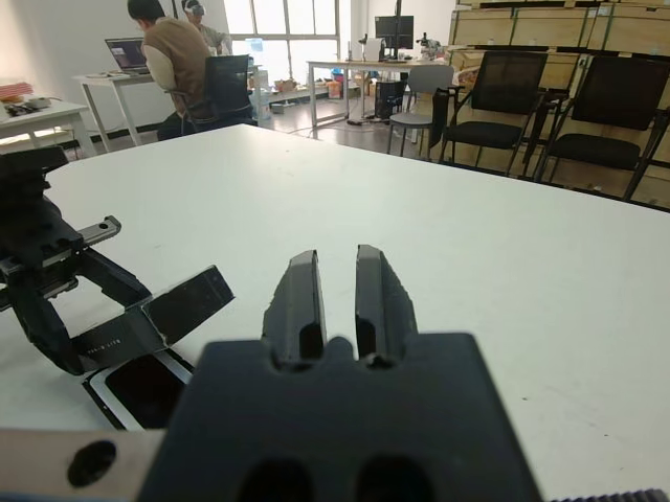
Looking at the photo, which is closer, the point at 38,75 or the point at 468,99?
the point at 468,99

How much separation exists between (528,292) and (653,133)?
2.120 metres

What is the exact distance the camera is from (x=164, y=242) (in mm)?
365

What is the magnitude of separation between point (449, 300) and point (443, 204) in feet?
0.687

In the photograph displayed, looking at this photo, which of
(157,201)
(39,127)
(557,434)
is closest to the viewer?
(557,434)

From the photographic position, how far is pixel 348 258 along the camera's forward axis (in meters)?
0.335

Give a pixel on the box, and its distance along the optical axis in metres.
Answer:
(135, 392), 0.185 metres

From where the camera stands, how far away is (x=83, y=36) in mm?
2658

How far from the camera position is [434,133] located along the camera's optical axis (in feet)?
6.999

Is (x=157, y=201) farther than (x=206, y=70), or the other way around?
(x=206, y=70)

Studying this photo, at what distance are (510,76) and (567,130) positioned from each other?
512mm

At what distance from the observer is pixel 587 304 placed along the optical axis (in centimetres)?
27.3

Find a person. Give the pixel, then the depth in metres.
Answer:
[183, 64], 1.720 metres

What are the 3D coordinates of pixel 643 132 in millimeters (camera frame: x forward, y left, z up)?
(1689, -1665, 763)

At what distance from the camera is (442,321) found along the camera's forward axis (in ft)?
0.845

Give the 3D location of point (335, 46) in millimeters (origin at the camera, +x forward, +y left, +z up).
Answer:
(4482, 152, 3214)

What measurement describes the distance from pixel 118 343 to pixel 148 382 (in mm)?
30

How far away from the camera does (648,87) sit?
1.596 m

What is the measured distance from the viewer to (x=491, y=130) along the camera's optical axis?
1958 millimetres
